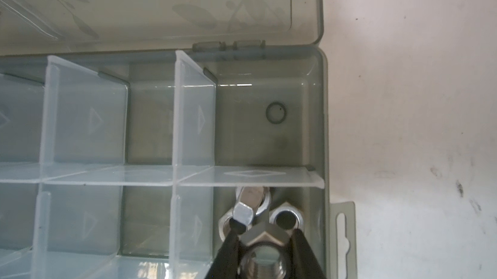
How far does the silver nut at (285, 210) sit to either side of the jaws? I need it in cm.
Right: 1.6 centimetres

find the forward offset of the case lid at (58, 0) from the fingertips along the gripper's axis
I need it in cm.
Roughly 14.7 centimetres

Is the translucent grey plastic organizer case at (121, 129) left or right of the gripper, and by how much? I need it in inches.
Left: 4.2 inches

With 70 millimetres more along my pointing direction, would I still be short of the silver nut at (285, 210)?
No

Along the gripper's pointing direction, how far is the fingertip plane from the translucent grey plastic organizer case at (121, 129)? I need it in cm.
Roughly 7.3 centimetres

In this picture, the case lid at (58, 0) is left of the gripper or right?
Left

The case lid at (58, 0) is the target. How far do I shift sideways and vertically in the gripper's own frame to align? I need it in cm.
Left: 18.5 centimetres, up: 10.3 centimetres

